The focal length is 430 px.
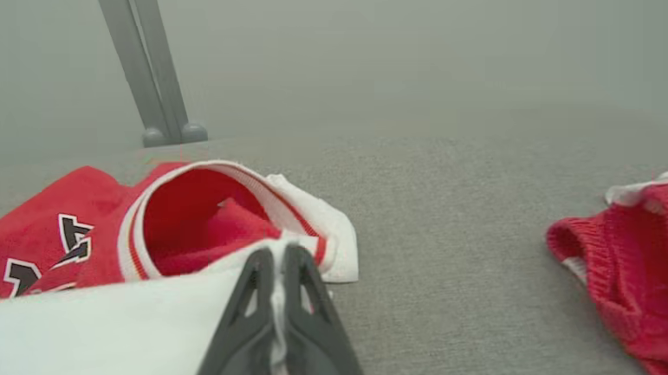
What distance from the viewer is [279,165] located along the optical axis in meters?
0.360

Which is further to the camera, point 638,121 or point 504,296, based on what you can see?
point 638,121

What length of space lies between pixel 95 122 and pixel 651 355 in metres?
0.715

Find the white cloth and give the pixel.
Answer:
[38,357]

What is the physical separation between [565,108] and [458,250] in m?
0.243

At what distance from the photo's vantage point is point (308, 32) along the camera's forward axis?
63.3 centimetres

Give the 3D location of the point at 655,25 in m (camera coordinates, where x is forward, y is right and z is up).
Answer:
(0.717, 0.470, 0.237)

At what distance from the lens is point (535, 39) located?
2.297 feet

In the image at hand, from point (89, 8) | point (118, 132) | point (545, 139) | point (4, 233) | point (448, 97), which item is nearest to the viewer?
point (4, 233)

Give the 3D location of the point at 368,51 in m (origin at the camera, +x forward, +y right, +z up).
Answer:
(0.666, 0.048, 0.199)

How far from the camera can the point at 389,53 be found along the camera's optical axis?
673mm

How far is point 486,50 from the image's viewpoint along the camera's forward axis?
0.698 meters

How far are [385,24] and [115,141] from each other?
46.1cm

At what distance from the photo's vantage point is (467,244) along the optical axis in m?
0.285

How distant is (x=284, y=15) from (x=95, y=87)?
30.6 centimetres

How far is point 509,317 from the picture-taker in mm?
242

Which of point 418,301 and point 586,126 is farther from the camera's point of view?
point 586,126

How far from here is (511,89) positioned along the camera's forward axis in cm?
74.3
